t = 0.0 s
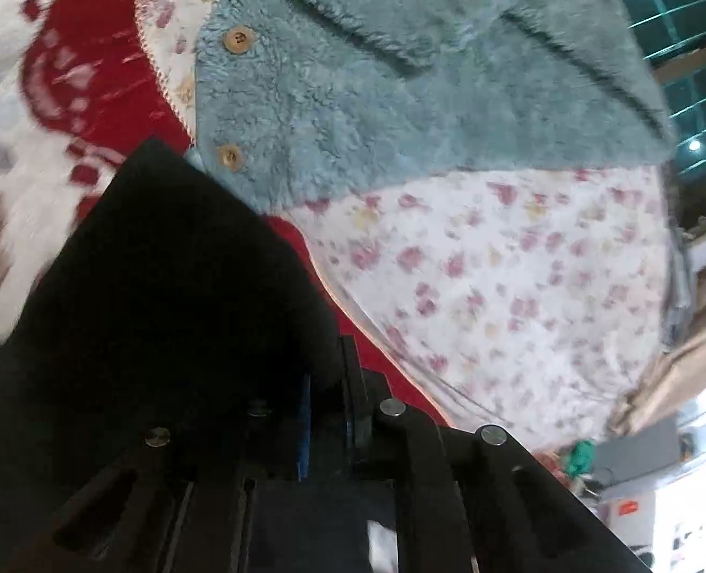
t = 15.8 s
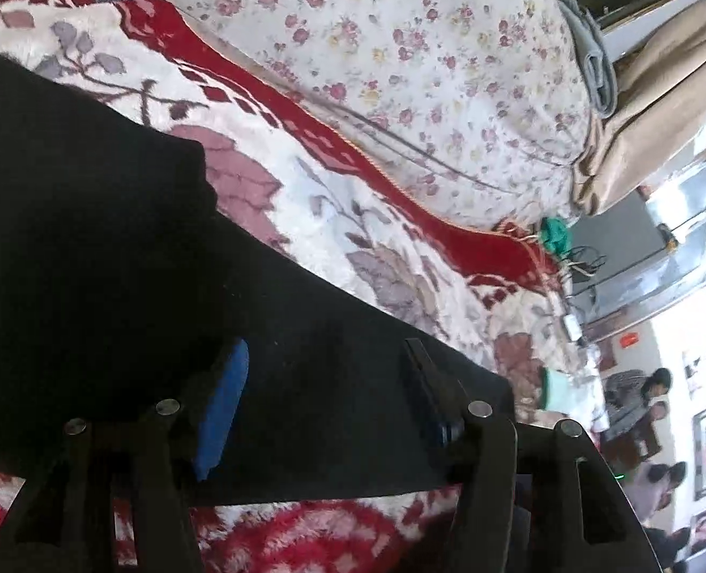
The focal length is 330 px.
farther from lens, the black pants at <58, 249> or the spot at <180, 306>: The spot at <180, 306>.
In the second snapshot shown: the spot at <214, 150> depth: 18.5 centimeters.
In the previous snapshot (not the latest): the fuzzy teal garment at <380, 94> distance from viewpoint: 26.0 centimeters.
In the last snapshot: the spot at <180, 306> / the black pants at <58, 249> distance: 5.3 centimeters.
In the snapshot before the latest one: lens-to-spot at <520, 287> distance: 41.0 centimeters.
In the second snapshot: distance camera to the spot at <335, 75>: 36.2 centimeters.
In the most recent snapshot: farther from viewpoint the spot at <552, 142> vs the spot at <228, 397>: The spot at <552, 142>.
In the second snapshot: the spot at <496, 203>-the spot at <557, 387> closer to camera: The spot at <557, 387>.
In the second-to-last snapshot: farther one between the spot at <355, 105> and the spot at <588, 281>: The spot at <588, 281>.
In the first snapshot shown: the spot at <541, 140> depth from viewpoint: 30.9 centimeters.
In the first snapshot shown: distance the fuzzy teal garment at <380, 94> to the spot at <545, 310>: 39.2 centimeters.
